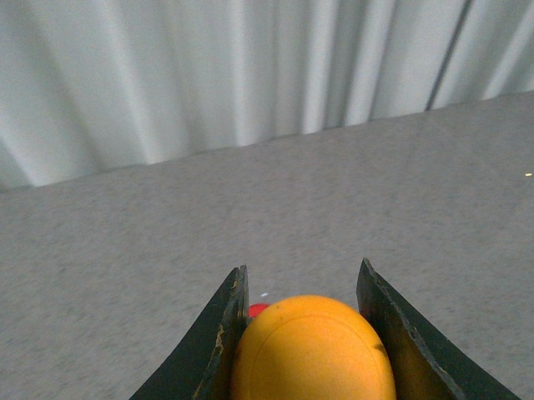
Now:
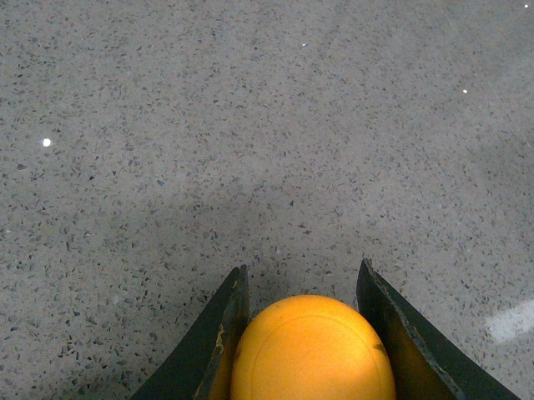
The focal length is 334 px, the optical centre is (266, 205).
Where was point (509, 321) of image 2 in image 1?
out of view
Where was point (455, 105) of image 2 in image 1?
[505, 218]
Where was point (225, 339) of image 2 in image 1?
on the gripper
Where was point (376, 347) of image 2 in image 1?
on the gripper
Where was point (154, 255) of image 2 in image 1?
hidden
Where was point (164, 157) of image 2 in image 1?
hidden
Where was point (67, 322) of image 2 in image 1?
hidden
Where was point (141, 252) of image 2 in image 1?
hidden
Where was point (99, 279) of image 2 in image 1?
hidden
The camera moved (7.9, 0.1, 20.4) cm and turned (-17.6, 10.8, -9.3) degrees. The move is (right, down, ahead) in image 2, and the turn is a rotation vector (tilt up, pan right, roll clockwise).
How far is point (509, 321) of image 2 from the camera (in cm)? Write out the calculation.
In image 1: out of view, so can't triangulate
Depth ≈ 18.1 cm
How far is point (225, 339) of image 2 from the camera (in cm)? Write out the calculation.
In image 1: it moves with the camera, so can't triangulate
Depth ≈ 6.9 cm
